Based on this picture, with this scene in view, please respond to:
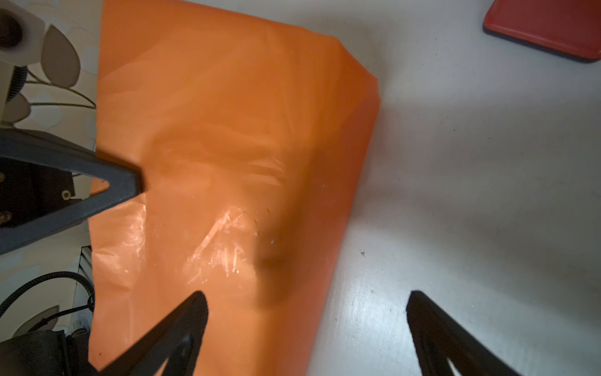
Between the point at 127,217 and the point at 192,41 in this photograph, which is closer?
the point at 192,41

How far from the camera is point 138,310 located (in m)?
0.153

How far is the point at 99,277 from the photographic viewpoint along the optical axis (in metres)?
0.156

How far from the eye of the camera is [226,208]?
11.2cm

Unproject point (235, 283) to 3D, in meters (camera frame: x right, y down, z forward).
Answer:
(-0.039, 0.052, 0.115)

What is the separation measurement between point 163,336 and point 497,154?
0.187m

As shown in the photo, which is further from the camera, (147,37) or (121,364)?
(147,37)

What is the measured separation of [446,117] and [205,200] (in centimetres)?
16.4

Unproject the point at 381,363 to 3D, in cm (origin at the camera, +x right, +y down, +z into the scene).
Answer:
(5.5, 12.5, 15.5)

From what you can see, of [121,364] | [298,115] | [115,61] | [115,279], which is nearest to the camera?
[121,364]

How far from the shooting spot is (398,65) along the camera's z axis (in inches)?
6.45

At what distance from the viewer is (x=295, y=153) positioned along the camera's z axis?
0.344ft

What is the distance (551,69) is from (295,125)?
0.151 meters

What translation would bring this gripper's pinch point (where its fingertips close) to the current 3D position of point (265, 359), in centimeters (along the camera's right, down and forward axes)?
(-2.4, 4.6, 2.9)

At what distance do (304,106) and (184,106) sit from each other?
7.1 cm

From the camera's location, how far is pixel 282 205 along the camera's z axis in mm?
107

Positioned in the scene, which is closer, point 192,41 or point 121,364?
point 121,364

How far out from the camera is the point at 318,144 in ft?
0.356

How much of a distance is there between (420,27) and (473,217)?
134 mm

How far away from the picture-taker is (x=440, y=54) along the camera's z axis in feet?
0.491

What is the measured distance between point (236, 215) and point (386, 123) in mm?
129

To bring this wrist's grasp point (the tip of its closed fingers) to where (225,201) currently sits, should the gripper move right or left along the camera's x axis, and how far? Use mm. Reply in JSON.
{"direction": "left", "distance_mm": 43}

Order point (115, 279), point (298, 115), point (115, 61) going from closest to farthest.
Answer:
point (298, 115), point (115, 61), point (115, 279)

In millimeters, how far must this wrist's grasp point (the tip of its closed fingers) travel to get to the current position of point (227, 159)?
77

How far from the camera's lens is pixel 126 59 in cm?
12.6

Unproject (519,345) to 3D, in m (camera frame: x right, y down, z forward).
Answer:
(0.120, 0.086, 0.119)

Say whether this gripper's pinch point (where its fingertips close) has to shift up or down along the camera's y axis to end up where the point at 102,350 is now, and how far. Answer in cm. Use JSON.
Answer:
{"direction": "down", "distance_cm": 8.3}
